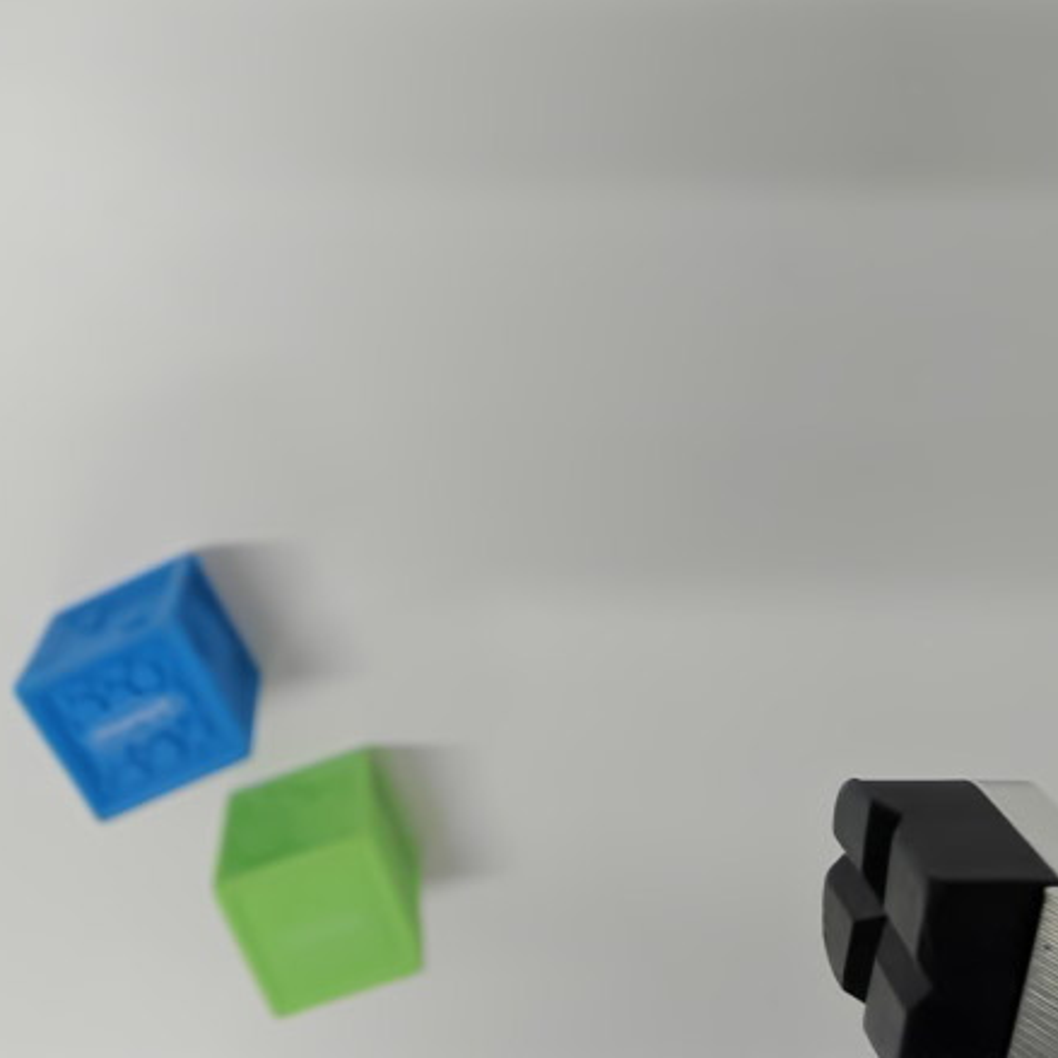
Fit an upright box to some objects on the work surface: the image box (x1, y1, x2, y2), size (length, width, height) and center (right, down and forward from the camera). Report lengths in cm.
blue cube: [17, 557, 260, 819]; [5.8, 5.7, 5.2]; [-12.1, 4.7, 38.4] cm
green cube: [217, 750, 422, 1015]; [5.8, 5.7, 5.4]; [-6.9, 11.5, 41.6] cm

